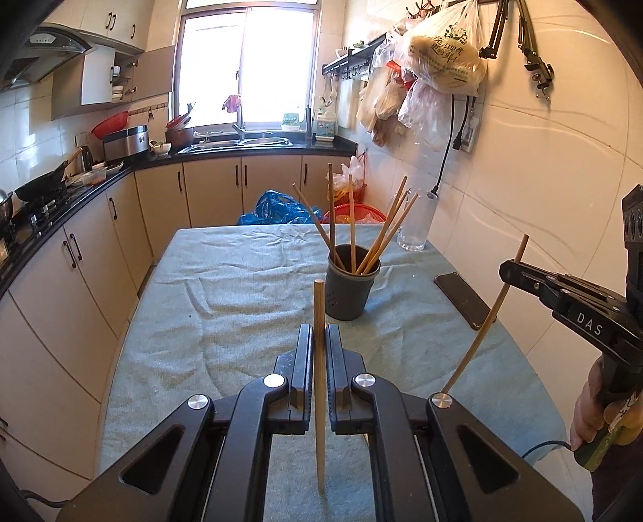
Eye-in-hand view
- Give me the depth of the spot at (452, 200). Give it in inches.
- 27.8 inches
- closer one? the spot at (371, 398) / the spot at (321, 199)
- the spot at (371, 398)
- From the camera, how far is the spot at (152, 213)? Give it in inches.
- 52.8 inches
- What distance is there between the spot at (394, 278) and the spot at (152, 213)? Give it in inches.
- 61.6 inches
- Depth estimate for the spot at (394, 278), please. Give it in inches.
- 20.1 inches
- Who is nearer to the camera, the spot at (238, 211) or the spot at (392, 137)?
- the spot at (392, 137)
